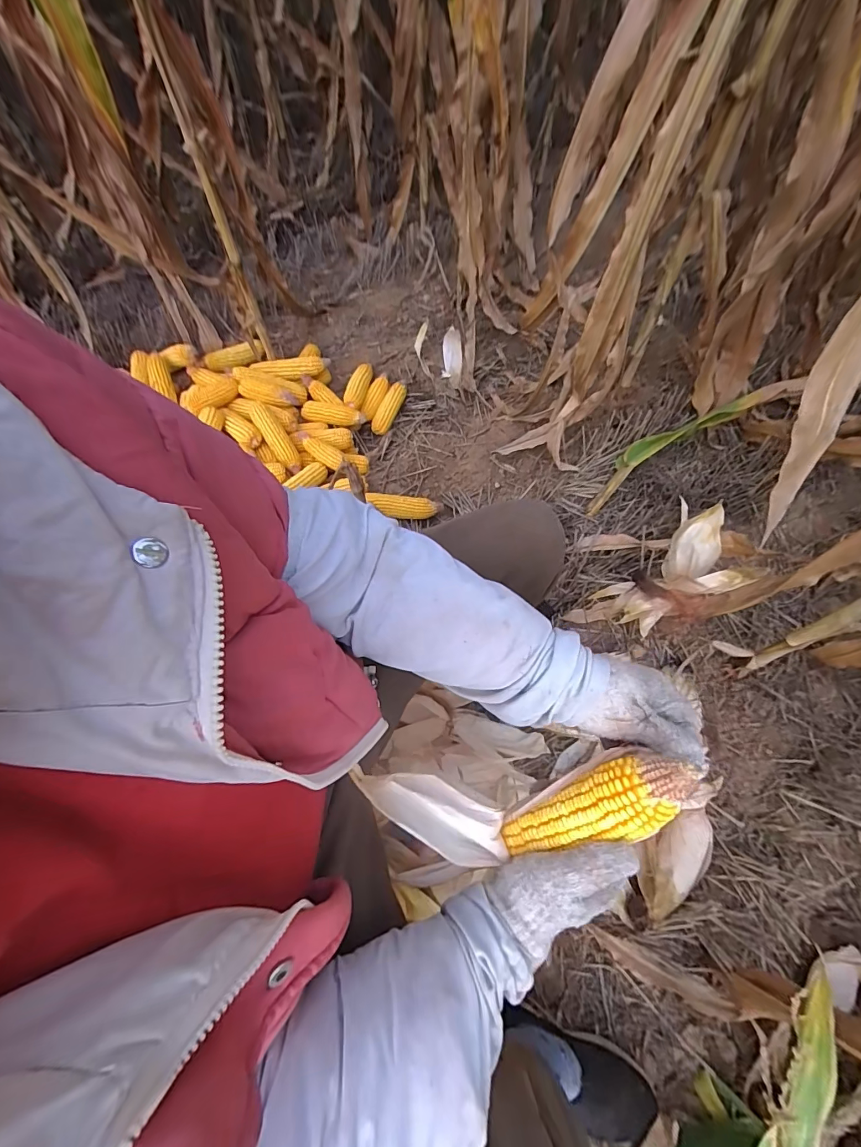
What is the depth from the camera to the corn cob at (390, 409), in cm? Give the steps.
Opposite edges: (401, 383), (375, 434)
True size across the view ~ 16.2 cm
Size in pixels = sqrt((401 - 375)**2 + (434 - 383)**2) = 57 px
Focal length ~ 430 px
Depth = focal length * true size / size in pixels = 430 * 16.2 / 57 = 122.2 cm
